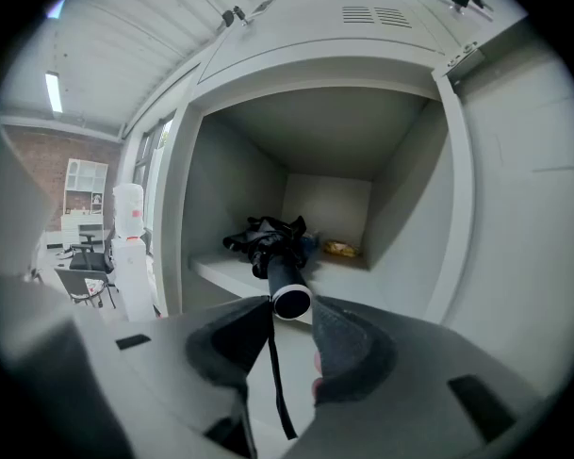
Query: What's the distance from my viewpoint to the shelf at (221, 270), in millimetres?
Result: 186 millimetres
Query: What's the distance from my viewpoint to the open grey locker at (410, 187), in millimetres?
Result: 135 millimetres
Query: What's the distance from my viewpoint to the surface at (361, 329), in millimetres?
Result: 56 millimetres
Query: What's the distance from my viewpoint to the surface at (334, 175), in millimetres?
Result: 424 millimetres
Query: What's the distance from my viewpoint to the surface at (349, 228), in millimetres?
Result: 431 millimetres
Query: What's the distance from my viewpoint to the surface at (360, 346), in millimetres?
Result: 55 millimetres
